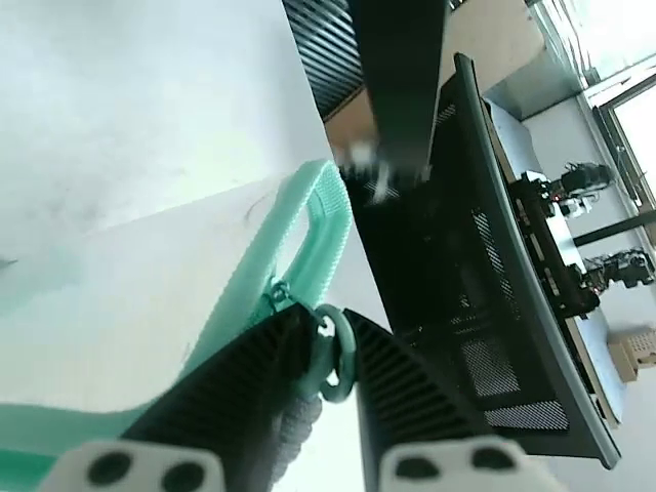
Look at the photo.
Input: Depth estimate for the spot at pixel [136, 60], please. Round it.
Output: 35 cm
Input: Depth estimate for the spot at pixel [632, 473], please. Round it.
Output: 162 cm
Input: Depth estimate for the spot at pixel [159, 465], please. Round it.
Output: 7 cm
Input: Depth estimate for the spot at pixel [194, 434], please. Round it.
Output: 9 cm
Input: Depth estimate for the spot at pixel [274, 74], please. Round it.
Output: 47 cm
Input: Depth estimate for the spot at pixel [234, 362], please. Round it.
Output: 11 cm
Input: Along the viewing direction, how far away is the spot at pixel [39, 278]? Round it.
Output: 26 cm
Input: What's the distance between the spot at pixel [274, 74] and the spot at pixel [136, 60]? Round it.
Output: 16 cm
